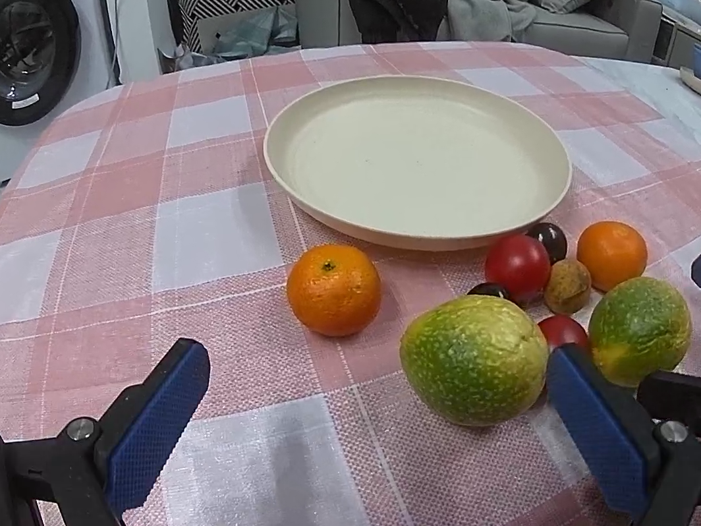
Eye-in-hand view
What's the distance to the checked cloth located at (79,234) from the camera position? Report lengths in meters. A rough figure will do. 0.21 meters.
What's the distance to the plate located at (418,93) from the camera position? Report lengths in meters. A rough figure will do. 0.32 meters.
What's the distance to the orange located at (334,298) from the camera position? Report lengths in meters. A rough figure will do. 0.15 meters.
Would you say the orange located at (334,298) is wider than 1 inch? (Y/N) Y.
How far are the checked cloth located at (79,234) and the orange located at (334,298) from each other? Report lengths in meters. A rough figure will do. 0.18 meters.
